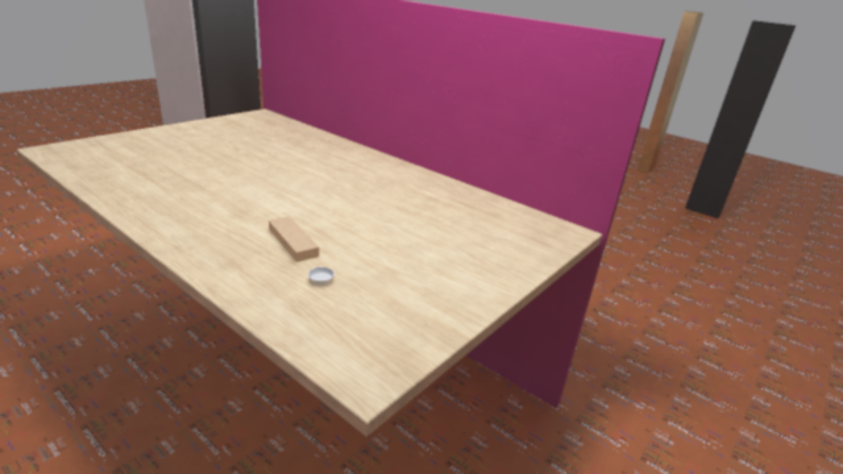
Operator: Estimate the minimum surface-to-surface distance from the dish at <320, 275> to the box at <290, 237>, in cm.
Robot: 5.7 centimeters
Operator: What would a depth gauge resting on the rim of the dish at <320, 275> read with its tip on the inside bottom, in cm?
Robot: 1.1 centimeters
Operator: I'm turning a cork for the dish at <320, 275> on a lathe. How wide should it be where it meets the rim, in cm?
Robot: 4.9 centimeters
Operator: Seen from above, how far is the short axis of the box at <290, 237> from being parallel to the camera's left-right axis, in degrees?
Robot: 37°
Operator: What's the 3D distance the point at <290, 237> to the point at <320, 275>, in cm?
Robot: 13.9 centimeters
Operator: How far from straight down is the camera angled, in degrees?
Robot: 62°
